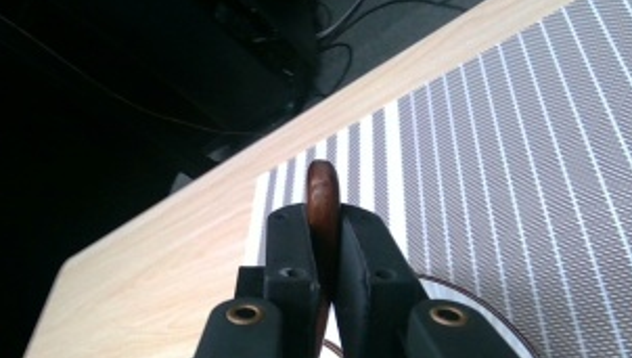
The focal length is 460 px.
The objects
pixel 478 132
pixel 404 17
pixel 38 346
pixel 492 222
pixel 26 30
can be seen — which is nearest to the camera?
pixel 492 222

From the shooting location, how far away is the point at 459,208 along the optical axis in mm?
261

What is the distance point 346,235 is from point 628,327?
0.15 meters

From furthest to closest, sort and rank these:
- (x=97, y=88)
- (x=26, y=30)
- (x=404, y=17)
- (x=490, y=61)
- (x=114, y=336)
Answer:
(x=404, y=17)
(x=97, y=88)
(x=26, y=30)
(x=114, y=336)
(x=490, y=61)

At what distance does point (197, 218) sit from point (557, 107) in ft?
1.10

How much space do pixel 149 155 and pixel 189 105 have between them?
0.766 ft

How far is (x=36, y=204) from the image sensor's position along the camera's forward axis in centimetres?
124.5

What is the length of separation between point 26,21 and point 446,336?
5.003 feet

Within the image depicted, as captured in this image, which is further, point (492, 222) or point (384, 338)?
point (492, 222)

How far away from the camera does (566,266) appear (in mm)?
208

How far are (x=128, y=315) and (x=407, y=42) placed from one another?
129.9cm

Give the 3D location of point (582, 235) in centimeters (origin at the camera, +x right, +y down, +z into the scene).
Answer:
(11.8, 2.6, 21.2)

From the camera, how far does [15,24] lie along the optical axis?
1.21 m

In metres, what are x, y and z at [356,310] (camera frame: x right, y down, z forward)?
(0.007, 0.024, 0.081)

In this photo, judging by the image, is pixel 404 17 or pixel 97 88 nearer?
pixel 97 88

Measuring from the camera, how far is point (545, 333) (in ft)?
0.65

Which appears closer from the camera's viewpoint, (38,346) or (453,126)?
(453,126)

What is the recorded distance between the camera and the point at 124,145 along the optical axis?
5.026 feet

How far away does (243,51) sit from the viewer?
5.068 feet

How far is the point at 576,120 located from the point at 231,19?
1536mm

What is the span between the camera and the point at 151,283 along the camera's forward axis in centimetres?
46.3

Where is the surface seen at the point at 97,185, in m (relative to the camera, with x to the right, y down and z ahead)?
(-0.711, 0.019, 1.412)

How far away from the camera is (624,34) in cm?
25.2
